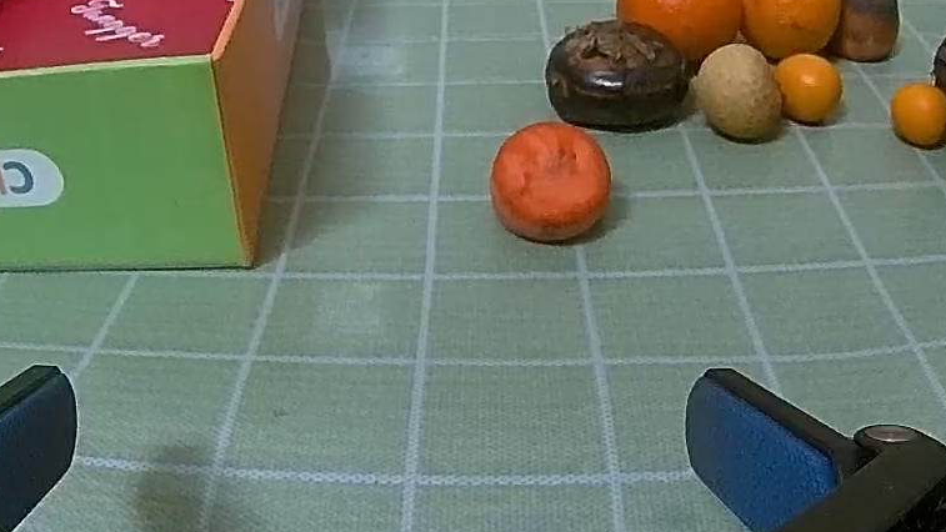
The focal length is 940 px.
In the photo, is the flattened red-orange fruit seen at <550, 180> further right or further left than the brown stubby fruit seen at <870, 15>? left
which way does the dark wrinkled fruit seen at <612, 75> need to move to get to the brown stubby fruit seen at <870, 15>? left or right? right
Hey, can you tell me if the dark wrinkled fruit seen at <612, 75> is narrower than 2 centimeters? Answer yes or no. no
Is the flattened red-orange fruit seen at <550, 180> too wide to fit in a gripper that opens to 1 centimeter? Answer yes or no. yes
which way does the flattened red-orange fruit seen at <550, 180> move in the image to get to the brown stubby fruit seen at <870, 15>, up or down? up
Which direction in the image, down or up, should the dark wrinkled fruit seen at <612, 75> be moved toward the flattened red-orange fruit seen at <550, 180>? down
